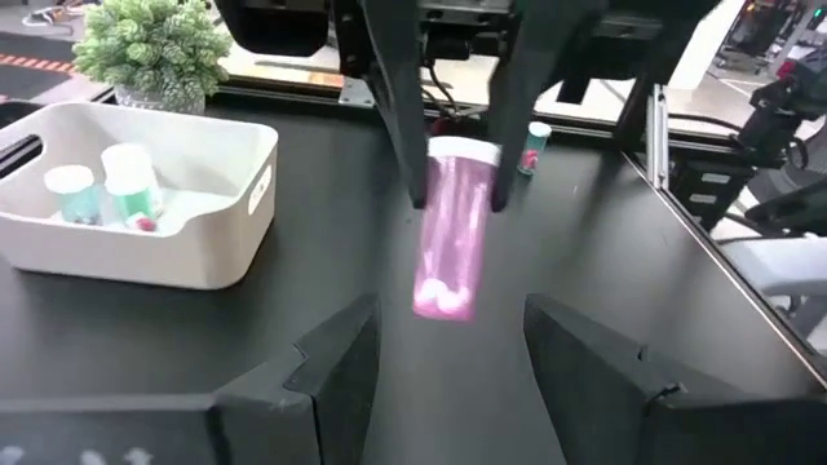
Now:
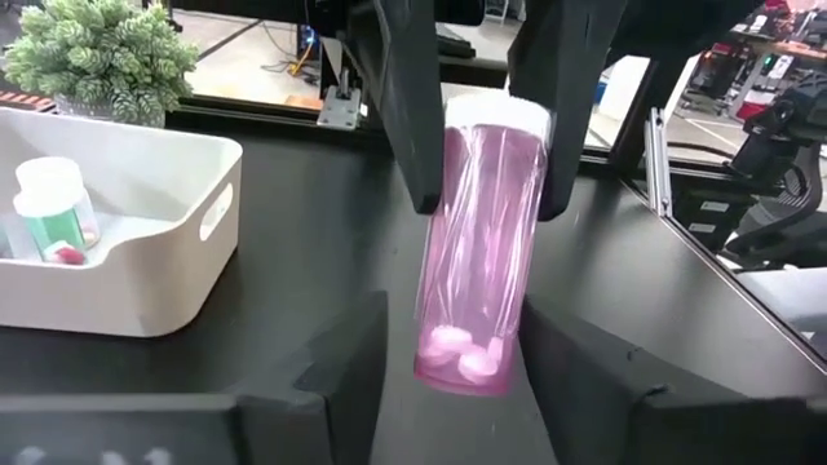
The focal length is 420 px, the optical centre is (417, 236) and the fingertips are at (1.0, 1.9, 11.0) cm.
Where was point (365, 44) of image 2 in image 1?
[379, 86]
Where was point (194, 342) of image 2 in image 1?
[246, 295]
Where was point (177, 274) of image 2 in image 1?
[232, 242]
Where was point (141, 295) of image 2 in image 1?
[206, 258]
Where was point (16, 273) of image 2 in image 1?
[107, 238]
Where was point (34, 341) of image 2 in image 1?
[120, 291]
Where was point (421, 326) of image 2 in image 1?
[416, 281]
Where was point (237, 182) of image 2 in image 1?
[274, 162]
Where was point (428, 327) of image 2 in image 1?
[419, 282]
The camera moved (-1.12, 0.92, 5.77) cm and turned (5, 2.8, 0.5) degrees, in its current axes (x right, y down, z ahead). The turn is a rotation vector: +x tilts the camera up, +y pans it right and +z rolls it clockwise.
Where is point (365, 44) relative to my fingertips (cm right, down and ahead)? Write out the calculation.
Same point in image 1: (379, 86)
Lens distortion: small
With the camera's turn undone = (379, 86) rotated by (-5, -2.8, -0.5) degrees = (358, 126)
Shift in y = 126 - 44 = 82 px
Pixels from centre = 126 - 236 = -110 px
Depth = (focal length × move down - pixels from centre × move ahead) / shift = (420 × 0.92 - (-110) × 5.77) / 82 = (386.4 - (-634.7)) / 82 = 1021.1 / 82 = 12.5 cm
Right of the camera = (x - centre x) × depth / focal length = (365 - 417) × 12.5 / 420 = -1.5 cm
Down from the camera = (y - centre y) × depth / focal length = (44 - 236) × 12.5 / 420 = -5.7 cm
Offset = (right, down, depth) - fingertips = (-1.5, -5.7, 12.5) - (1.0, 1.9, 11.0) = (-2.5, -7.6, 1.5) cm
Would closing now pinch that exact spot? no
